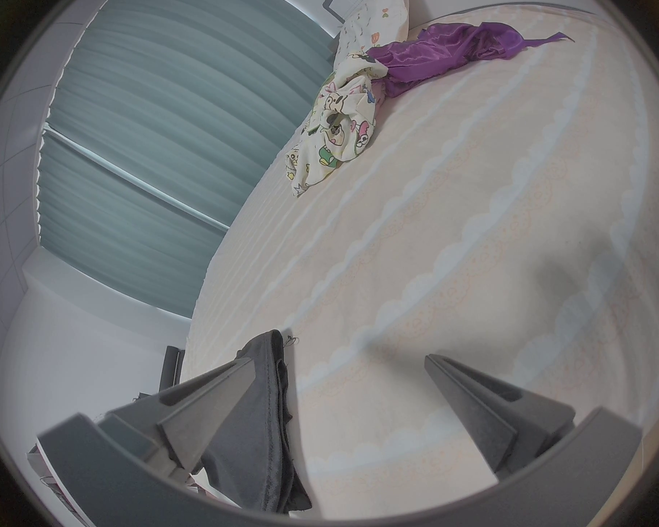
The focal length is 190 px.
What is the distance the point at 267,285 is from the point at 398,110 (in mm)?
353

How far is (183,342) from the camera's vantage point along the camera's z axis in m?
1.867

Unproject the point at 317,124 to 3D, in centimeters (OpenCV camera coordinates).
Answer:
(-2.3, -25.1, 29.5)

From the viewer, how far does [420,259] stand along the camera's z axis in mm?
126

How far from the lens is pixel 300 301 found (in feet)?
0.712

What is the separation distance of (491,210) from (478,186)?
25mm

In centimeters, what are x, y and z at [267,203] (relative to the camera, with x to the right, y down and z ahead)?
(-20.3, -19.5, 58.4)

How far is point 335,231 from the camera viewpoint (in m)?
0.220

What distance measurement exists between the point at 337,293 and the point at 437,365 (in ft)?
0.368

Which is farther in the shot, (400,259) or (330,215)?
(330,215)

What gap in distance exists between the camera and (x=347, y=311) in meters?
0.158

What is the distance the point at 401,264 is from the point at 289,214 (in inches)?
11.24

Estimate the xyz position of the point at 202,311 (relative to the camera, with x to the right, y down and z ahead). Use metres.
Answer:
(-0.629, 0.233, 0.811)

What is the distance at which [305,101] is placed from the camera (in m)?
1.149

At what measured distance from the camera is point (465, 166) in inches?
4.77

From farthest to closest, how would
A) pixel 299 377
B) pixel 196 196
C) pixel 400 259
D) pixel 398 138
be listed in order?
pixel 196 196 > pixel 398 138 > pixel 299 377 > pixel 400 259

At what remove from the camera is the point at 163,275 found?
168.6 centimetres

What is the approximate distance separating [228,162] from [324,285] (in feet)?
5.156

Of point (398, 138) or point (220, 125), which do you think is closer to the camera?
point (398, 138)

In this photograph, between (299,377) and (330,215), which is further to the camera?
(330,215)

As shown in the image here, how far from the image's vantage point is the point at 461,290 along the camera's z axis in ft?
0.315

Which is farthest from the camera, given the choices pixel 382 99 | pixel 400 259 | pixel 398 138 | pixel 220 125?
pixel 220 125

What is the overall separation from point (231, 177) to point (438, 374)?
5.629 feet
